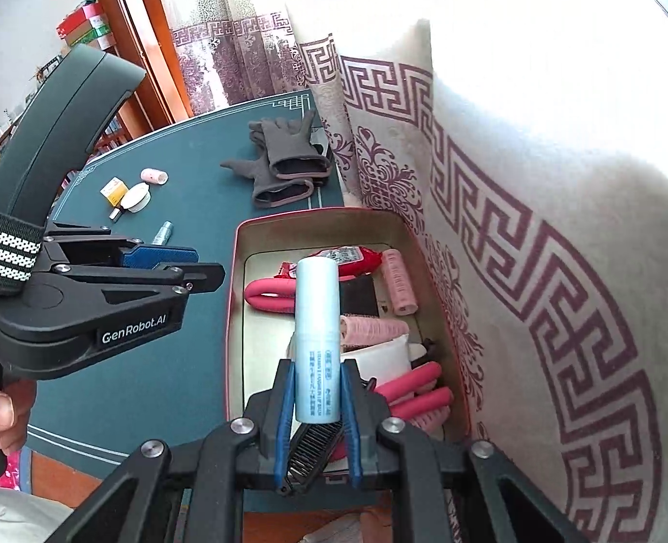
**Would you say point column 439, row 128 sits under 70 millimeters away from the camera? Write 1 for yes and 0 for no.**
0

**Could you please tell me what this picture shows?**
A black gripper holds a light blue tube above an open box of assorted small items, with a second gripper at the left and a patterned curtain at the right.

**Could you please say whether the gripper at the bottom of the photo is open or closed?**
Closed around an object

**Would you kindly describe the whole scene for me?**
A dark green table stands beside a pale curtain with a purple-red pattern, and a red-rimmed box on it holds pink rollers, pink-handled items and other small things. Dark grey gloves and a few small containers lie further back on the table. One black gripper holds a light blue tube over the box, while another, marked GenRobot.AI, is at the left.

**what is distance between the red tin at column 230, row 302 and point column 133, row 196
(Unit: mm) Answer in a sentence.**
The direct distance between the red tin at column 230, row 302 and point column 133, row 196 works out to 401 millimeters.

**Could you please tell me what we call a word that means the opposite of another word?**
An antonym

